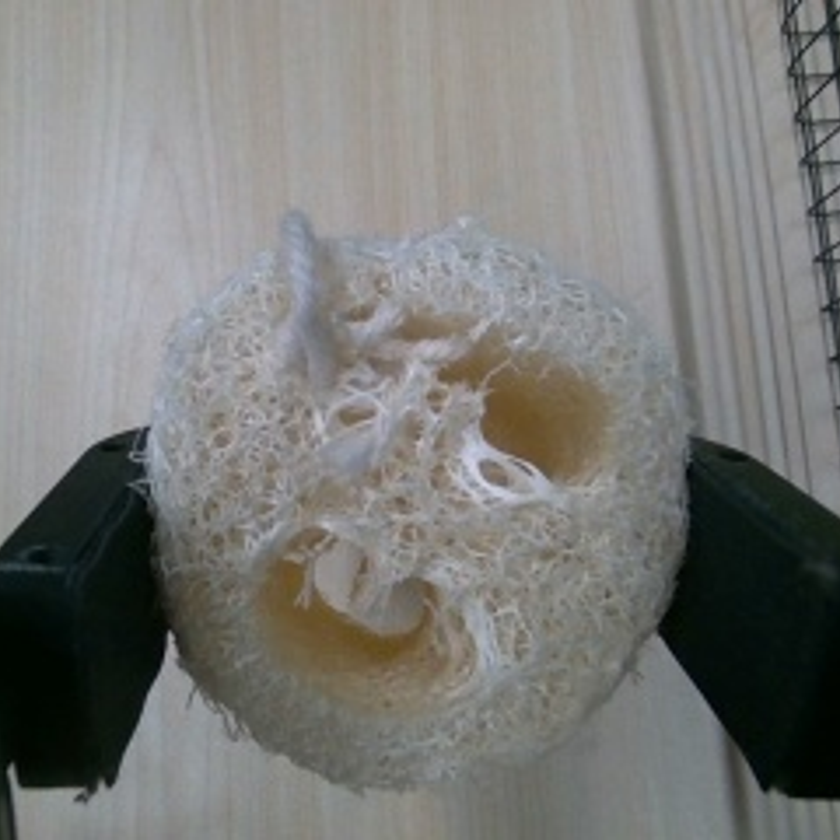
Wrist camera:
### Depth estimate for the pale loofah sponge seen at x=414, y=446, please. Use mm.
~78mm

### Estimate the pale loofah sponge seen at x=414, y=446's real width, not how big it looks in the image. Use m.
~0.06m

